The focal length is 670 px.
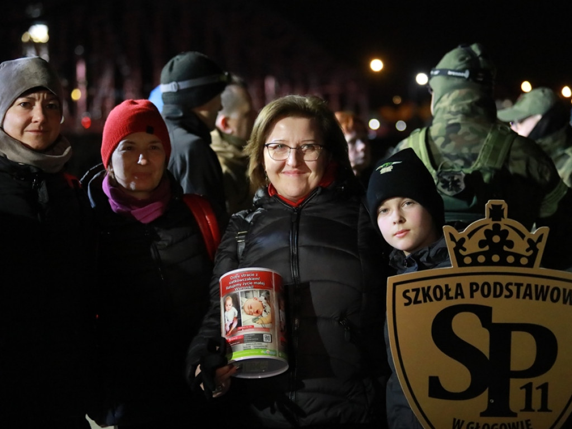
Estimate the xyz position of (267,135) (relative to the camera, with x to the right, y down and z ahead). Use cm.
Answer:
(-8, -34, 290)

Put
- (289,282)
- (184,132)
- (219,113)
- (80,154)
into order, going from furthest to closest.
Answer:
(80,154) → (219,113) → (184,132) → (289,282)

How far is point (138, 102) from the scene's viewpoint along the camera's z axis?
3164 mm

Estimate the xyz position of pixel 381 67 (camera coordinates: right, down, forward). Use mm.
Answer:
(1484, -2280, 10414)

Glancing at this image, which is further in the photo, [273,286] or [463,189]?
[463,189]

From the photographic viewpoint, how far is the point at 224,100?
5.21 metres

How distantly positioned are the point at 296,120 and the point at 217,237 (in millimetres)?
640

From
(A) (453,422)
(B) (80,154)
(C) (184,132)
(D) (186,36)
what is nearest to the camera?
(A) (453,422)

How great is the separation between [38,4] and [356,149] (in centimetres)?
4087

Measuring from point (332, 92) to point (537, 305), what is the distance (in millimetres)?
56734

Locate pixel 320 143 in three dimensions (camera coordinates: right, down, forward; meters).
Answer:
(0.15, -0.30, 2.84)

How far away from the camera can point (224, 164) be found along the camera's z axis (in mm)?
4723

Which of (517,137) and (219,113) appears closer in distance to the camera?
(517,137)

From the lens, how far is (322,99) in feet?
9.85

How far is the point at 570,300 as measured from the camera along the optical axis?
2.07 metres

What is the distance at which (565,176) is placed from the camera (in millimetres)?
5000

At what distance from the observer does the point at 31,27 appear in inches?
1513

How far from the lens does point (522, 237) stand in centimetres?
208

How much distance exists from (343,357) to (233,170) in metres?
2.40

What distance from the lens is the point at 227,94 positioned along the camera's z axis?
5242 mm

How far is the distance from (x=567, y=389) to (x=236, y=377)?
1.18 meters

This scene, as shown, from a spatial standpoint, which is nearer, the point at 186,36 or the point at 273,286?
the point at 273,286

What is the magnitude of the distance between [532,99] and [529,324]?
3.64m
